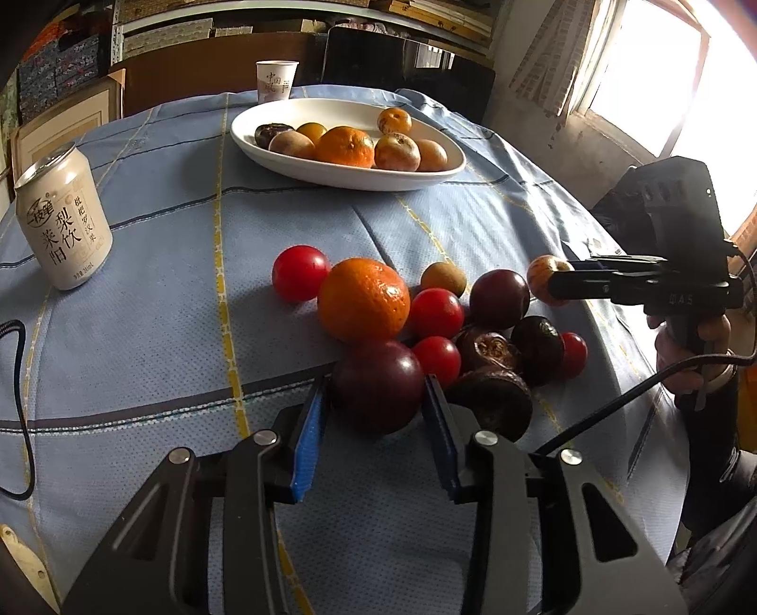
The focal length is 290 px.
Input: Suppose the paper cup and the dark purple fruit at (379, 393) were aligned directly in front of the lens, one behind the other. Which would hide the other, the dark purple fruit at (379, 393) or the paper cup?
Output: the dark purple fruit
Input: A scan reads the image's pixels row by row starting from the top. Which does it reach first, the paper cup or the dark purple fruit at (379, 393)?
Output: the paper cup
Input: If fog creeps into the image from the top edge, which of the dark purple fruit at (379, 393) or the paper cup is swallowed first?
Output: the paper cup
